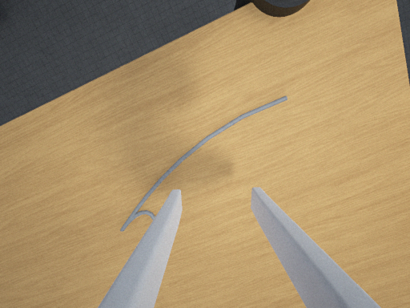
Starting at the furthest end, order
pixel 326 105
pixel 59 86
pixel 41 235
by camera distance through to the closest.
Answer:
pixel 59 86 → pixel 41 235 → pixel 326 105

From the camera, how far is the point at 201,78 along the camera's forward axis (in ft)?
0.694

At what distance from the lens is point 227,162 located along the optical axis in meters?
0.235

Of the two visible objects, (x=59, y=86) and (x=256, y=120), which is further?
(x=59, y=86)

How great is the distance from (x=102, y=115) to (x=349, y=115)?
340mm

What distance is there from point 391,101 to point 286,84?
145 millimetres

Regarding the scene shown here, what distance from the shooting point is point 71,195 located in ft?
0.811

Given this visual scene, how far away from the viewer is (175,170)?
0.780ft

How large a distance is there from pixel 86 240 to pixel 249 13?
409 millimetres

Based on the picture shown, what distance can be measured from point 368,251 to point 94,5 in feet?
4.466

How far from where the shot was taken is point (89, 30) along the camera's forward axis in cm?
84.2

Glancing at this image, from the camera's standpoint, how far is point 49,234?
262 millimetres

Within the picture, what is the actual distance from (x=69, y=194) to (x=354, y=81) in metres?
0.438

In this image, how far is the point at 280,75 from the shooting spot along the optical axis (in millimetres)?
210

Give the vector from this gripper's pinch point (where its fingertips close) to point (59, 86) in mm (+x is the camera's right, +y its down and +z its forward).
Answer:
(-831, -426, 745)

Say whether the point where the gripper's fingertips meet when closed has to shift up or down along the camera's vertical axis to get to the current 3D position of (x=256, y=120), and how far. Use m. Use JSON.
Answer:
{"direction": "up", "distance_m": 0.090}

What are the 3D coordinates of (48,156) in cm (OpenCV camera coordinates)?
(-23.0, 0.3, 23.5)

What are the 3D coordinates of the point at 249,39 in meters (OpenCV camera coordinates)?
(0.056, -0.144, 0.201)

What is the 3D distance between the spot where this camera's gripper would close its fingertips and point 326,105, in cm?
19.9

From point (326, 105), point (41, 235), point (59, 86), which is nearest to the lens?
point (326, 105)

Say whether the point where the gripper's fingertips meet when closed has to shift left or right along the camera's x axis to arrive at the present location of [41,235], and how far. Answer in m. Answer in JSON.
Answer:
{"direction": "left", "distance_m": 0.279}

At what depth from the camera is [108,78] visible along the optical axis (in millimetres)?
212

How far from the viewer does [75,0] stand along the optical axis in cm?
81.4

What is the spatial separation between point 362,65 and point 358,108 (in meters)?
0.054

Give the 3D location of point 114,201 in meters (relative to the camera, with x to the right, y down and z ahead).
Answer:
(-0.141, 0.074, 0.249)

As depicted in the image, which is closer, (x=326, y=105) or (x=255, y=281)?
(x=326, y=105)
